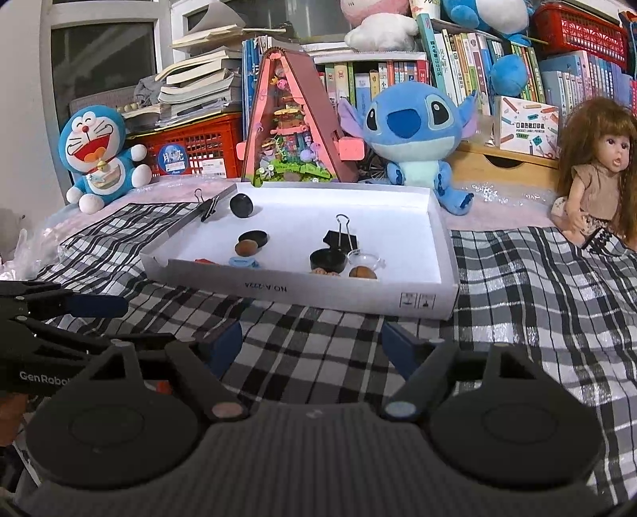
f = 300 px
est. distance the surface at (210, 131) to the surface at (198, 282): 16.4 inches
camera-to-surface at (252, 136) distance: 17.4 inches
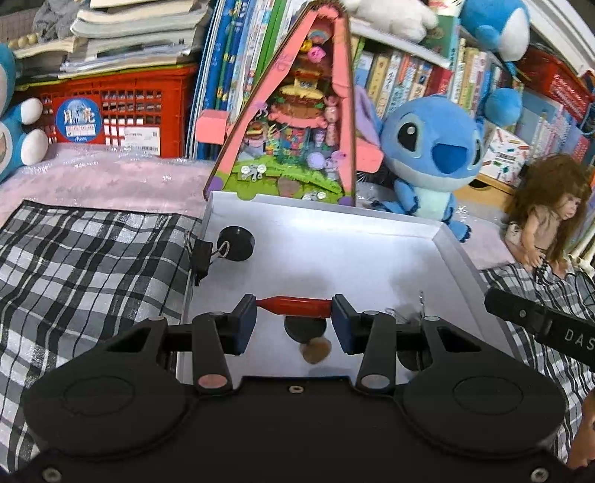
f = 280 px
est. distance the surface at (93, 73) to the surface at (146, 165): 6.4 inches
camera-to-surface at (510, 117) distance: 13.8 inches
